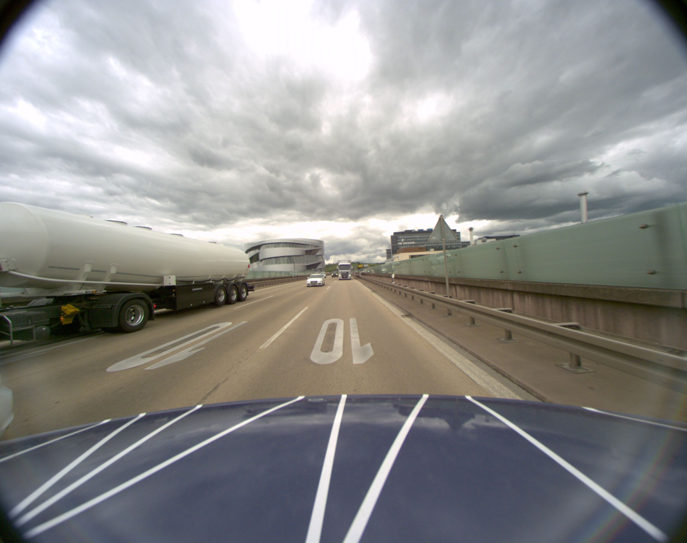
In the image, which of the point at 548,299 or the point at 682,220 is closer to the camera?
the point at 682,220

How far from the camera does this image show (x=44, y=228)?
5.41 m

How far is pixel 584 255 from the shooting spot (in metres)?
3.88

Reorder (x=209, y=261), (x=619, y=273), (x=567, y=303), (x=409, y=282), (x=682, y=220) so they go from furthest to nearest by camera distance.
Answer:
(x=409, y=282), (x=209, y=261), (x=567, y=303), (x=619, y=273), (x=682, y=220)

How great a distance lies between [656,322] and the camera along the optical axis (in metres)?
3.07

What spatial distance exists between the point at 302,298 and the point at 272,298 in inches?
89.6

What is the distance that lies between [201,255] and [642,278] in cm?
1266

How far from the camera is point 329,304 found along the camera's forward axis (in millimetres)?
12401

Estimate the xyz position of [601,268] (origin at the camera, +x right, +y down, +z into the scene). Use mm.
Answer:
(3867, -79, 3630)

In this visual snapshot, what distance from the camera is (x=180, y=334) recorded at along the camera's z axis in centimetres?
720

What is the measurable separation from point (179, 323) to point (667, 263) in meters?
11.8

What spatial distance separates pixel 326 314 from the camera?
31.4ft

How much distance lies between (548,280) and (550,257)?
1.45 feet

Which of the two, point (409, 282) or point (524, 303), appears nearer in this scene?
point (524, 303)

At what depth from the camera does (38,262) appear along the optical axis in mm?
5356

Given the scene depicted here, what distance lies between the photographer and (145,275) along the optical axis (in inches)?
308

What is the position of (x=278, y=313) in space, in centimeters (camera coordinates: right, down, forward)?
(-285, 167, 1035)

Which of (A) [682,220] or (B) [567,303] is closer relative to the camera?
(A) [682,220]

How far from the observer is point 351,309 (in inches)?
423

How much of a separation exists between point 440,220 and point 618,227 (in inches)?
160

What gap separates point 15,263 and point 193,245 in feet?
17.6

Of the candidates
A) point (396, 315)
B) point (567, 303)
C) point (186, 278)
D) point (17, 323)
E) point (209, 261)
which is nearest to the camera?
point (567, 303)

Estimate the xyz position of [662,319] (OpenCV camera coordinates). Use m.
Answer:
(3.82, 0.54, 2.90)
